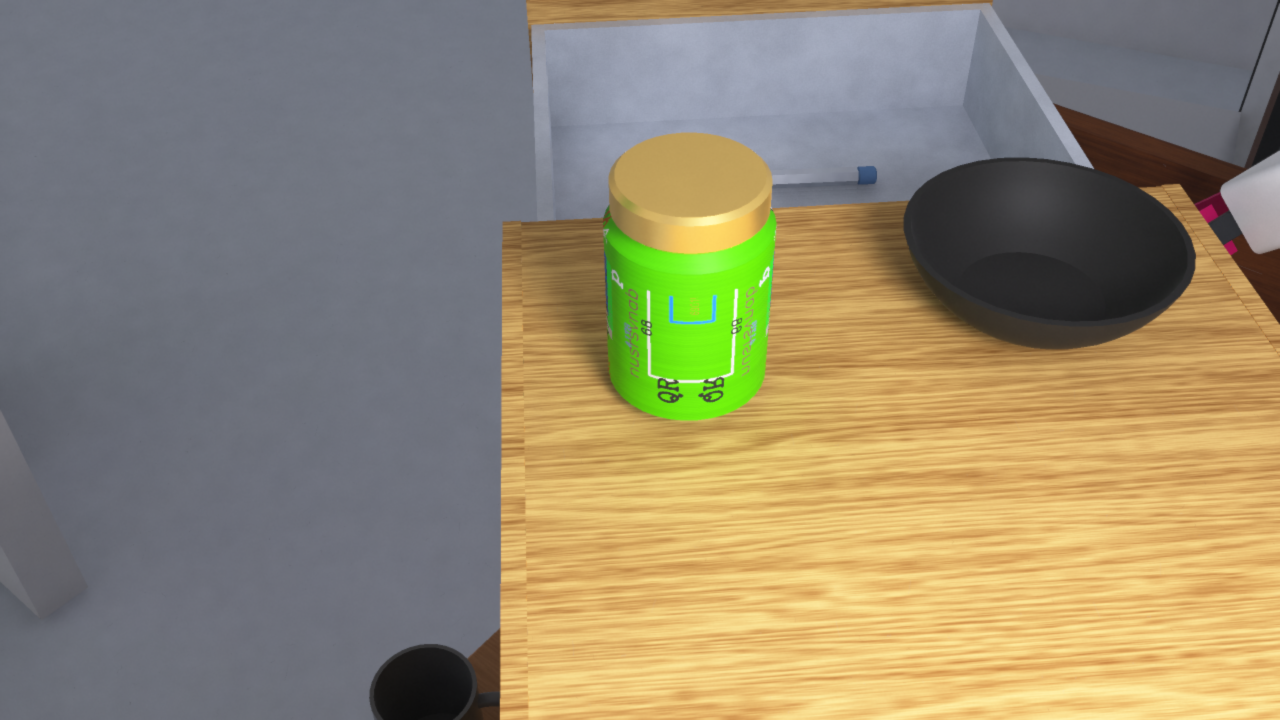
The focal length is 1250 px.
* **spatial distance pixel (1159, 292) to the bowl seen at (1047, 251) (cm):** 5.8
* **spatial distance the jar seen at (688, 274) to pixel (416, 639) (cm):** 165.4
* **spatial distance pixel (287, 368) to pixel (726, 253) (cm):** 214.1
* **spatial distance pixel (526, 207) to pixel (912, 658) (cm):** 250.2
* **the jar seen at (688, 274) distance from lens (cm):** 41.6
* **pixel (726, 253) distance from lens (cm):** 41.8
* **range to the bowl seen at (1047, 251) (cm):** 53.7
